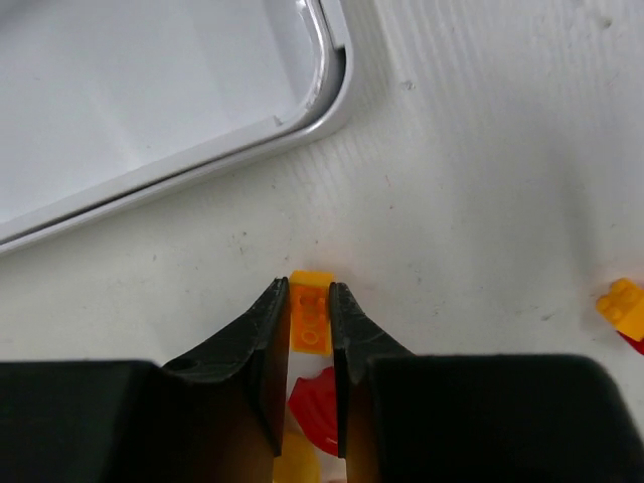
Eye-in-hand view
closer to viewer the spot at column 310, row 38 vs the spot at column 240, row 328 = spot at column 240, row 328
measured depth of the spot at column 376, row 281 (centimetres) = 16.0
shallower of the spot at column 219, row 229 and the spot at column 349, row 312 = spot at column 349, row 312
the spot at column 535, row 389 camera depth (centimetres) = 3.2
